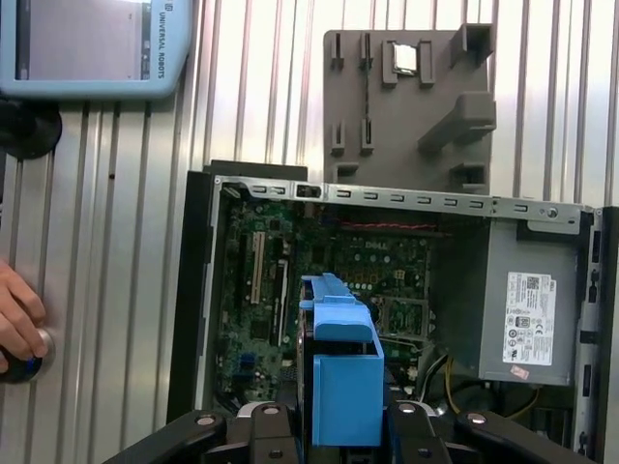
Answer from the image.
the grey power supply at x=527, y=310 camera range (cm) = 32.6
3D distance between the grey power supply at x=527, y=310 and the carrier at x=343, y=377 (cm) = 27.9
pixel x=574, y=106 / the motherboard at x=331, y=253 distance (cm) = 37.2
